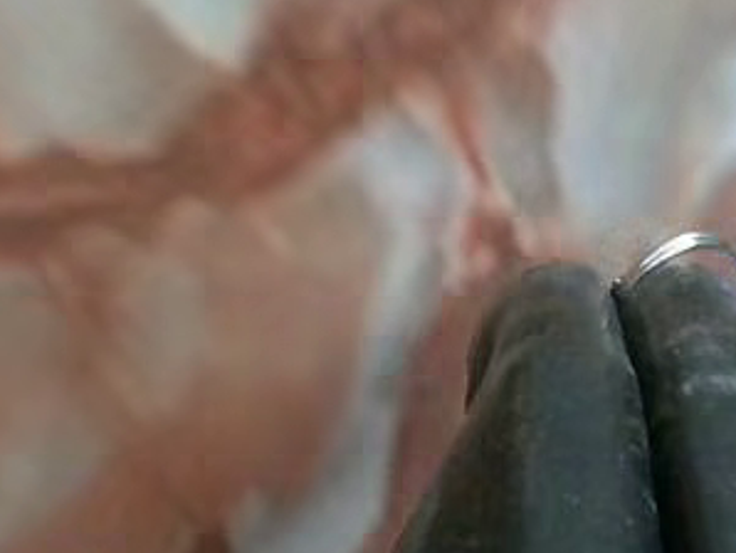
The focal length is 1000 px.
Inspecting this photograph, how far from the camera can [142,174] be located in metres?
0.103

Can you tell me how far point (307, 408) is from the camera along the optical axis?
0.131 m

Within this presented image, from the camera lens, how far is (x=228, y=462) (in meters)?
0.128

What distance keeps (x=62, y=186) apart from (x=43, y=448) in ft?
0.100

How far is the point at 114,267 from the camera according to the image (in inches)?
4.20

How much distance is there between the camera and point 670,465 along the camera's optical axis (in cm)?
6.2

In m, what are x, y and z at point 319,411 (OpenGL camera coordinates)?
(-0.006, -0.017, -0.133)

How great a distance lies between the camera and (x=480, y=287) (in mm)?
140

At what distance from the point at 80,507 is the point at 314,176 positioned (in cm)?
4.6

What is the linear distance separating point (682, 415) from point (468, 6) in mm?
66

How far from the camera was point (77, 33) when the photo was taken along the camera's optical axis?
0.306ft

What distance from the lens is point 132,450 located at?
0.120 m

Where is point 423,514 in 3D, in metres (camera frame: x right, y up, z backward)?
(0.004, -0.015, -0.065)

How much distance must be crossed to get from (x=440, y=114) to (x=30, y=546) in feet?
0.223

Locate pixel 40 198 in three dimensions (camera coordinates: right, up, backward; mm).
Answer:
(-30, 7, -98)

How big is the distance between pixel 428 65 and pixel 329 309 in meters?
0.032

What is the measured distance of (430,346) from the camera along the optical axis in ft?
0.458

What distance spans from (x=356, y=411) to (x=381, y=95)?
0.147 feet
